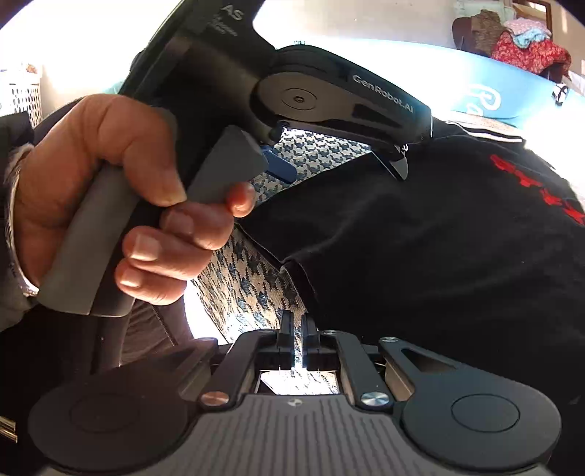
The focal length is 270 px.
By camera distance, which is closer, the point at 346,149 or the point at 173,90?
the point at 173,90

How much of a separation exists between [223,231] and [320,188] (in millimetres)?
151

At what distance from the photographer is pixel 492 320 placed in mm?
138

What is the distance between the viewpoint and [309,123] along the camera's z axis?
113mm

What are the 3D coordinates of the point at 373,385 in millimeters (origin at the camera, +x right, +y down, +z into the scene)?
(20, 33, 62)

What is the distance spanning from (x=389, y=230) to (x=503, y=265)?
0.323 ft

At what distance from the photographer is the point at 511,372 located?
0.365ft

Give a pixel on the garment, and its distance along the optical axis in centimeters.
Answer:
[438, 256], 17.9 centimeters

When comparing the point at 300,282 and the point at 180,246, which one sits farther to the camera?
the point at 300,282

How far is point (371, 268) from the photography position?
0.182m

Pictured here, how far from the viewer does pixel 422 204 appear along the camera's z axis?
0.222 metres

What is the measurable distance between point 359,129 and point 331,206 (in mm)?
117

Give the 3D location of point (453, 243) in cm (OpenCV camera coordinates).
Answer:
(12.4, -0.9, 18.6)

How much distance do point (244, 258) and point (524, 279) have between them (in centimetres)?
22.5

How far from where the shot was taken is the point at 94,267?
8.4cm

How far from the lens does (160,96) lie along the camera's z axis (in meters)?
0.083

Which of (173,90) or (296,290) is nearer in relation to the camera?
(173,90)

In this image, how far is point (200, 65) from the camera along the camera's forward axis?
78mm
